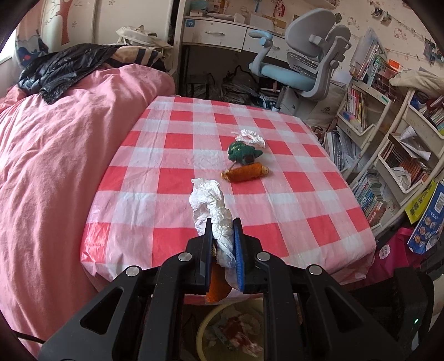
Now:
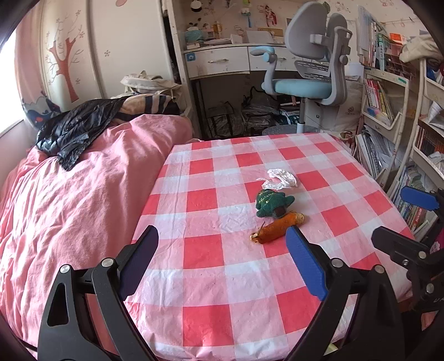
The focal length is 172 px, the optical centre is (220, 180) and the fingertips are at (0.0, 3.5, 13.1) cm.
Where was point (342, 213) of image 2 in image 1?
[302, 178]
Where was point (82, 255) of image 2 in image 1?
[58, 175]
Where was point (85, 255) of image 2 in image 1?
[61, 174]
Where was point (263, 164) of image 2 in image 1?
[237, 125]
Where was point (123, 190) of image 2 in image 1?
[107, 121]
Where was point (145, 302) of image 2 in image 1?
[117, 221]
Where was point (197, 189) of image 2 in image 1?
[175, 132]
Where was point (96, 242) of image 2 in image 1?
[74, 163]
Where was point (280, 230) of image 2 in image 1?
[247, 175]
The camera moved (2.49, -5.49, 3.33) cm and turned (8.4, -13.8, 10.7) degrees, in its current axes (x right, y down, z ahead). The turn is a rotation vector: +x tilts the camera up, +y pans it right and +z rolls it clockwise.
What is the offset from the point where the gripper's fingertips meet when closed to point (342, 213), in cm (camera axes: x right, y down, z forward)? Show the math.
In image 1: (302, 178)
Lens distortion: too large to triangulate
Depth ≈ 23.2 cm
Right of the camera ≈ 20.6 cm
Down from the camera ≈ 5.6 cm
Offset = (right, down, depth) - fingertips = (20.6, 5.6, 23.2) - (0.0, 3.5, 13.1) = (20.6, 2.1, 10.1) cm
If I closed now, would that point be between the fingertips? no
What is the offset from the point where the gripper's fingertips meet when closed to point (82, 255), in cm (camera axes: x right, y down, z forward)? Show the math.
In image 1: (58, 175)
Lens distortion: significant, but it mostly cancels in the depth
With the camera's turn undone = (58, 175) rotated by (-8.4, 13.8, -10.7) degrees = (124, 221)
Shift in x = 124 - 82 = 42 px
Pixels from centre = 124 - 220 = -96 px
Depth = (focal length * move right - pixels from centre * move ahead) / shift = (172 * 2.49 - (-96) * 3.33) / 42 = (428.28 - (-319.68)) / 42 = 747.96 / 42 = 17.8 cm
Right of the camera ≈ -21.1 cm
Down from the camera ≈ 11.5 cm
Offset = (right, down, depth) - fingertips = (-21.1, 11.5, 17.8) - (0.0, 3.5, 13.1) = (-21.1, 8.0, 4.7) cm
If I closed now, would that point be between the fingertips? no
